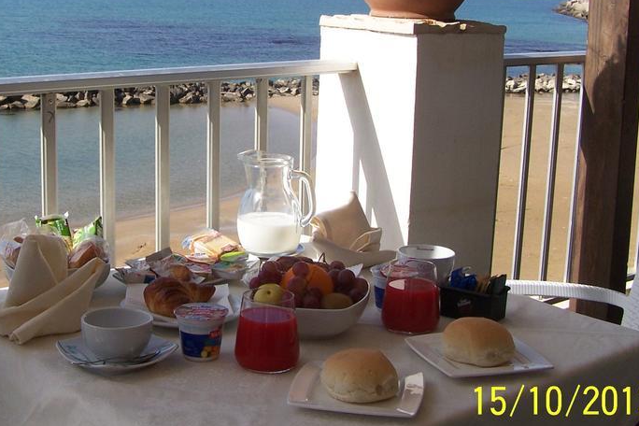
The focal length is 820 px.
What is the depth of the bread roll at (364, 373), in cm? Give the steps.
Edges: (320, 377), (398, 377)
True span ≈ 10.1 cm
Span in the image = 398 − 320 = 78 px
Depth = focal length × true span / span in the image = 820 × 10.1 / 78 = 106.2 cm
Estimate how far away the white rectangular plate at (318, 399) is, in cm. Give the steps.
Edges: (290, 384), (423, 397)
True span ≈ 17.1 cm
Span in the image = √((423 − 290)² + (397 − 384)²) = 134 px
Depth = focal length × true span / span in the image = 820 × 17.1 / 134 = 104.6 cm
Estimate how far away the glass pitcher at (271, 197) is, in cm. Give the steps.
Edges: (265, 151), (265, 258)
True span ≈ 22.2 cm
Span in the image = 258 − 151 = 107 px
Depth = focal length × true span / span in the image = 820 × 22.2 / 107 = 170.1 cm
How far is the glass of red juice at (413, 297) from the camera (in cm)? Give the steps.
Edges: (410, 259), (410, 334)
True span ≈ 12.1 cm
Span in the image = 334 − 259 = 75 px
Depth = focal length × true span / span in the image = 820 × 12.1 / 75 = 132.3 cm
